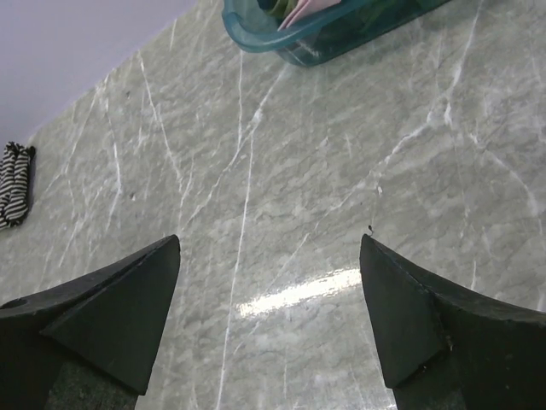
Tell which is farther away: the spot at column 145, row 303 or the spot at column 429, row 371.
spot at column 145, row 303

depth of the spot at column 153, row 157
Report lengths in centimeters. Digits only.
50.4

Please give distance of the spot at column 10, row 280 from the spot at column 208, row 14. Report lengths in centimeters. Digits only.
60.3

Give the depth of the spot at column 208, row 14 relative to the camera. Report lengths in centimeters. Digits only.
52.2

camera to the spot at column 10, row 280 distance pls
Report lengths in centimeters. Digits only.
62.7

